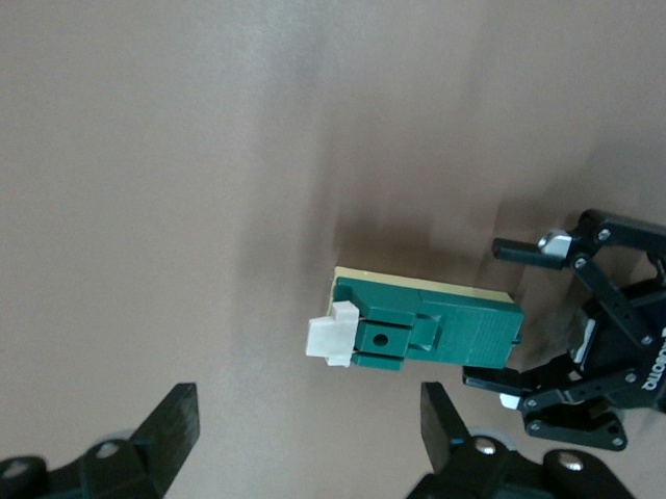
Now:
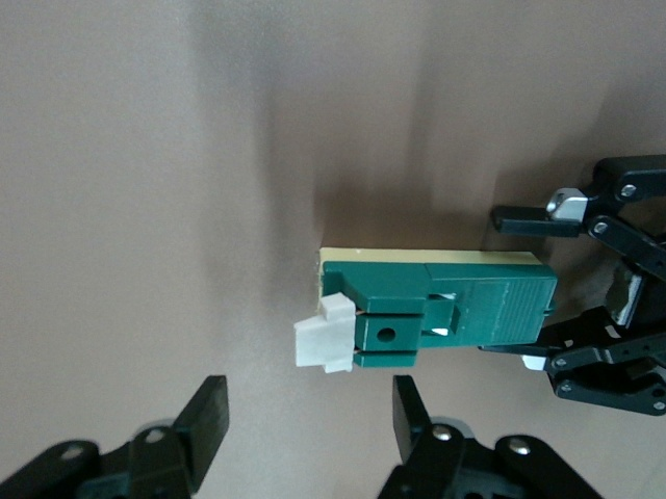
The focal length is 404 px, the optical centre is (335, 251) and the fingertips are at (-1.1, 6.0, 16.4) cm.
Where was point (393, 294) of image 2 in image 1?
[390, 307]
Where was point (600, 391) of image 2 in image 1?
[564, 429]
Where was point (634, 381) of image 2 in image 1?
[593, 420]
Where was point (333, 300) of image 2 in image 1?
[342, 305]
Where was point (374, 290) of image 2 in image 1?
[375, 302]
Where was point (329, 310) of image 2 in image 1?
[338, 312]
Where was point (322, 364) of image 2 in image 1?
[326, 357]
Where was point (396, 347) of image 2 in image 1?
[387, 352]
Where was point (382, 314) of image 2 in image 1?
[379, 322]
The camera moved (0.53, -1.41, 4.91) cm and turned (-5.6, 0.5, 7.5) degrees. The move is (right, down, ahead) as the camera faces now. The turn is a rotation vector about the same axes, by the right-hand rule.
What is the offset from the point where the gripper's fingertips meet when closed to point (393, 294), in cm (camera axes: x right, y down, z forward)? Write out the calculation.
In image 1: (390, 307)
Lens distortion: small
Corrected for the turn = (390, 307) rotated by (5.6, -0.5, -7.5) degrees = (390, 260)
Disparity in y = 260 - 294 = -34 px
Pixels from centre = 260 - 251 = 9 px
Depth = (focal length × move down - pixels from centre × move ahead) / disparity = (404 × (-1.41) - 9 × 4.91) / (-34) = (-569.64 - 44.19) / (-34) = -613.83 / (-34) = 18.1 cm
Right of the camera = (x - centre x) × depth / focal length = (393 - 335) × 18.1 / 404 = 2.6 cm
Down from the camera = (y - centre y) × depth / focal length = (294 - 251) × 18.1 / 404 = 1.9 cm
Offset = (right, down, depth) - fingertips = (2.6, 1.9, 18.1) - (-1.1, 6.0, 16.4) = (3.7, -4.1, 1.7) cm
Would the fingertips close on that exact spot? no
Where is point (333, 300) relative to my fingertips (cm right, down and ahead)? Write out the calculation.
In image 1: (342, 305)
Lens distortion: small
Corrected for the turn = (342, 305) rotated by (5.6, -0.5, -7.5) degrees = (343, 264)
Disparity in y = 264 - 300 = -36 px
Pixels from centre = 264 - 251 = 13 px
Depth = (focal length × move down - pixels from centre × move ahead) / disparity = (404 × (-1.41) - 13 × 4.91) / (-36) = (-569.64 - 63.83) / (-36) = -633.47 / (-36) = 17.6 cm
Right of the camera = (x - centre x) × depth / focal length = (333 - 335) × 17.6 / 404 = -0.1 cm
Down from the camera = (y - centre y) × depth / focal length = (300 - 251) × 17.6 / 404 = 2.1 cm
Offset = (right, down, depth) - fingertips = (-0.1, 2.1, 17.6) - (-1.1, 6.0, 16.4) = (1.0, -3.9, 1.2) cm
Would the fingertips close on that exact spot? no
